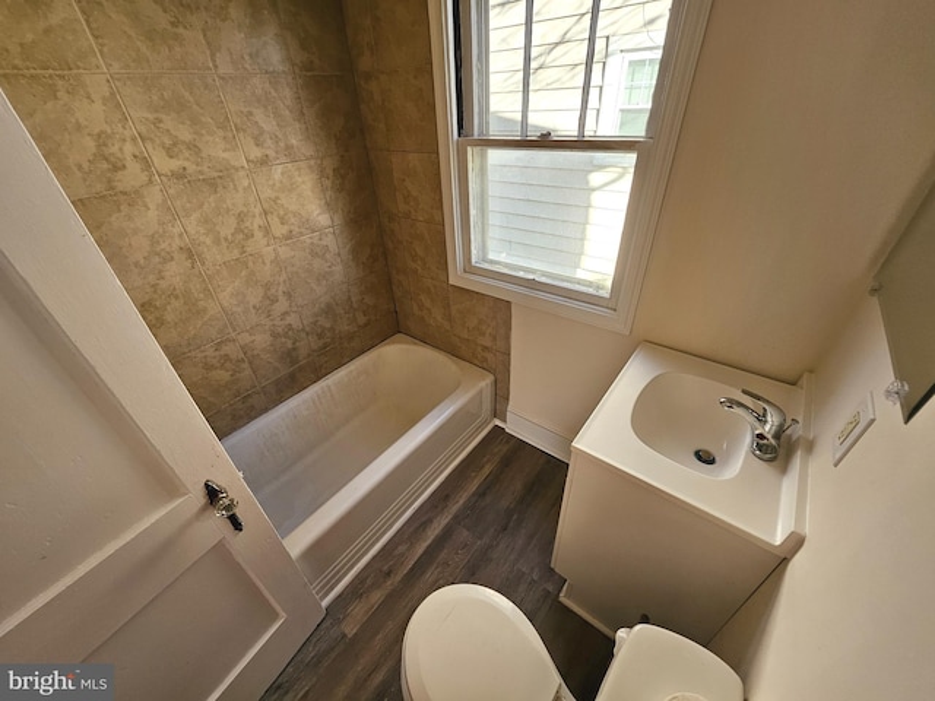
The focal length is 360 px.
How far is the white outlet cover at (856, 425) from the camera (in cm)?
64.6
